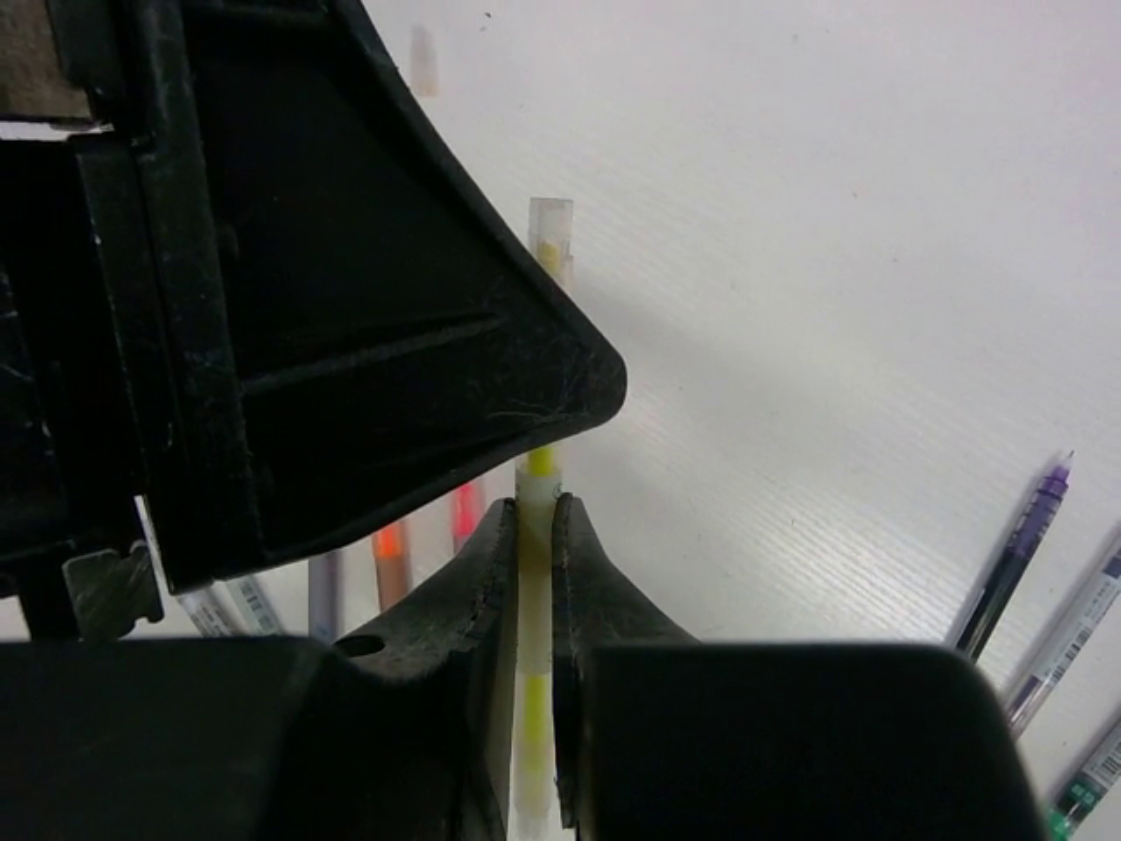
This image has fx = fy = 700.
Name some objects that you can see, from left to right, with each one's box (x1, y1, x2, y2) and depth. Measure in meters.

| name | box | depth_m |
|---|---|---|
| purple pen | [955, 452, 1074, 662] | 0.266 |
| clear pen | [1005, 543, 1121, 738] | 0.258 |

